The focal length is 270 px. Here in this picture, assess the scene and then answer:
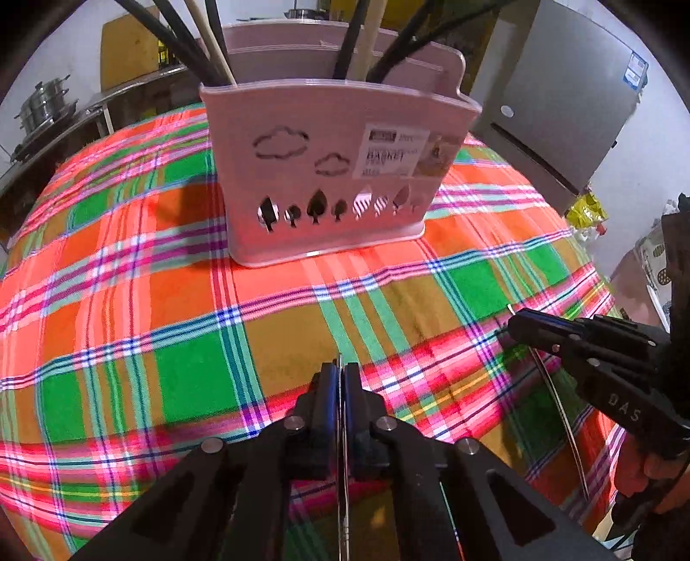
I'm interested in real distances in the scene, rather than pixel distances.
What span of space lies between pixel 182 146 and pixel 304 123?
21.3cm

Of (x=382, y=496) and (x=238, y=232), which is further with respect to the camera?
(x=238, y=232)

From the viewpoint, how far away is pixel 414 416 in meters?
0.127

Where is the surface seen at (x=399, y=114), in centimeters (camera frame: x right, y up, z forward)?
(2.7, 8.8, 10.0)

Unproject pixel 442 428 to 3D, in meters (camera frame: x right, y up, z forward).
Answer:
(0.054, -0.068, 0.124)

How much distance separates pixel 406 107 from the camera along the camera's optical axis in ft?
0.317

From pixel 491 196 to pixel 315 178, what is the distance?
22.5 cm

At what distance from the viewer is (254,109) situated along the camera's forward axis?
0.262 ft

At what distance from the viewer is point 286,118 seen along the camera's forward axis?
8.8 centimetres

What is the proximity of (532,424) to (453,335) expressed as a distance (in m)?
0.087

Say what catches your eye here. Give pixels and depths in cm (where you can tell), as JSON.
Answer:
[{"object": "grey fridge", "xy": [560, 86]}, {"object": "thin metal utensil", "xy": [343, 474]}, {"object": "pink utensil basket", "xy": [327, 172], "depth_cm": 12.3}, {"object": "plaid tablecloth", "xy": [172, 302], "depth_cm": 13.5}]

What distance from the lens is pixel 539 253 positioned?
211mm

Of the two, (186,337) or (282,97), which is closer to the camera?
(282,97)

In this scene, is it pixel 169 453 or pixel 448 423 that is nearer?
pixel 169 453

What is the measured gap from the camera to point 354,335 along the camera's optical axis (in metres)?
0.145

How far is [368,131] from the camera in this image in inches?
4.18

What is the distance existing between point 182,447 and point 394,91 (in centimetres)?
19.5

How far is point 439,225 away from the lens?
0.670 ft
